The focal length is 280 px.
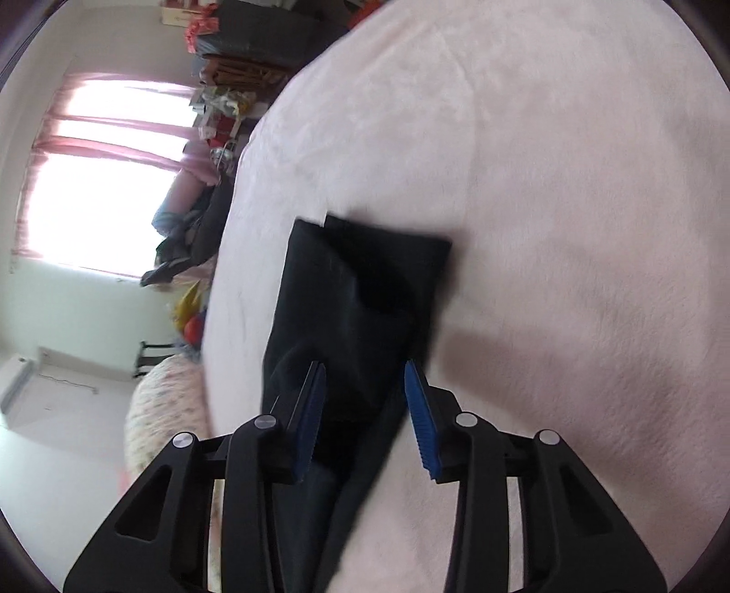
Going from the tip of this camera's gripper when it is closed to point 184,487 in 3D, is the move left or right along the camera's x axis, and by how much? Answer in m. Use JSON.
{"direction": "left", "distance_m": 0.043}

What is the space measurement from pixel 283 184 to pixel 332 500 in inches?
16.71

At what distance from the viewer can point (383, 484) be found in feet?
0.453

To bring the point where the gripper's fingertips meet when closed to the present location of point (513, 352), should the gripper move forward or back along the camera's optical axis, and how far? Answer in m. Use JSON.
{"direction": "back", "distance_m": 0.033}

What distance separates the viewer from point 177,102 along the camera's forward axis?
158.4 centimetres

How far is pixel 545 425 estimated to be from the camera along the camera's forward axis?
79 millimetres

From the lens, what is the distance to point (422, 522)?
0.109 m

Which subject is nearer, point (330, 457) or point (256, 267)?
point (330, 457)

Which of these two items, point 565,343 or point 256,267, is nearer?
point 565,343

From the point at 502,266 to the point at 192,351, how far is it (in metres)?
1.942

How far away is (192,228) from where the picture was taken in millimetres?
1407

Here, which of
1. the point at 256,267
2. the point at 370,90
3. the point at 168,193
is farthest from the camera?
the point at 168,193

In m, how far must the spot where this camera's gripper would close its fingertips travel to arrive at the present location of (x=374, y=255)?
0.071

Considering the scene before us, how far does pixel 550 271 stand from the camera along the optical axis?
0.088m

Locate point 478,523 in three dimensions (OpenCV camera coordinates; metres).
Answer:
(0.023, 0.045, 0.039)

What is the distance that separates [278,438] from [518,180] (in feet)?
0.436

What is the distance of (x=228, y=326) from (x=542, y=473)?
2.311 feet

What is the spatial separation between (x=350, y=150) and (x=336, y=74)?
0.682 ft

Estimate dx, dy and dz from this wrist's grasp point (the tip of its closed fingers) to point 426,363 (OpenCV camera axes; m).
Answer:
(0.030, -0.003, 0.005)

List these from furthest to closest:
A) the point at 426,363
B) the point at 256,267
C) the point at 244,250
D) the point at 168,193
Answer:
the point at 168,193 → the point at 244,250 → the point at 256,267 → the point at 426,363

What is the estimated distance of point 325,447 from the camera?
0.163 meters

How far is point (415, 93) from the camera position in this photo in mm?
169

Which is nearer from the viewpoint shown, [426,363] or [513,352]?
[513,352]

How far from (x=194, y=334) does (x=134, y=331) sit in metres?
1.002

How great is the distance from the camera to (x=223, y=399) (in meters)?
0.638

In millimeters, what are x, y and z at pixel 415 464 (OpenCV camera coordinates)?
(26, 87, 125)

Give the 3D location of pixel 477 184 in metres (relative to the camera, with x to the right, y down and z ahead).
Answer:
(0.055, -0.054, 0.121)
